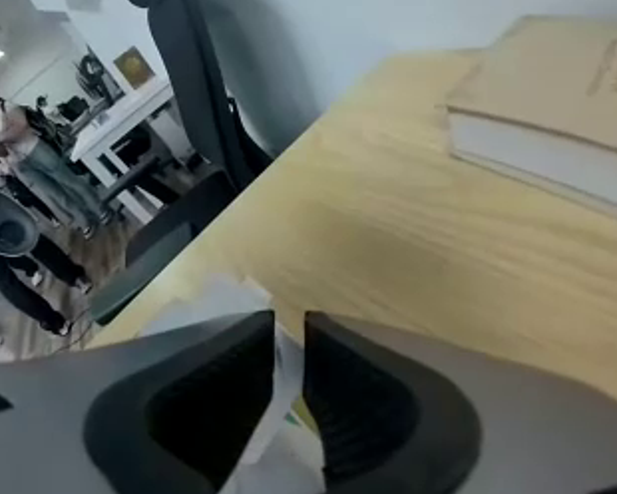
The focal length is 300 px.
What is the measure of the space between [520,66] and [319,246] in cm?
19.5

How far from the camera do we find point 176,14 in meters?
0.41

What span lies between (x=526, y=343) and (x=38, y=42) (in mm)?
6454

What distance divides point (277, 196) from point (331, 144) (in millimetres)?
78

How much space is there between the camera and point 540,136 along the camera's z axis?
5.32 inches

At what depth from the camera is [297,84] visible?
58.9 centimetres

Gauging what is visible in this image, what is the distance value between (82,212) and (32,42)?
12.985 ft

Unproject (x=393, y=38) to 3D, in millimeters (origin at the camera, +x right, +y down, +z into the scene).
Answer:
(118, -273, 333)

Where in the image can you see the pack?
(257,455)

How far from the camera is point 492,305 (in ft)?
0.48

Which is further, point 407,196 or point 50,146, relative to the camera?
point 50,146

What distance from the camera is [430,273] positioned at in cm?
17.4

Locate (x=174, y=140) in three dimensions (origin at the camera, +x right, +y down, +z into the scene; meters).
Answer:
(-1.108, -0.834, 2.215)

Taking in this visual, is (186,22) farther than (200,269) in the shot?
Yes

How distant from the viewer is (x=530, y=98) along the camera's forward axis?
0.14 meters

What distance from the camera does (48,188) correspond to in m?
2.04

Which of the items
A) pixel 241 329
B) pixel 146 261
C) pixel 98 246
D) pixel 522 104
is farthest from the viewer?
pixel 98 246

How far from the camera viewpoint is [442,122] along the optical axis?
0.768ft
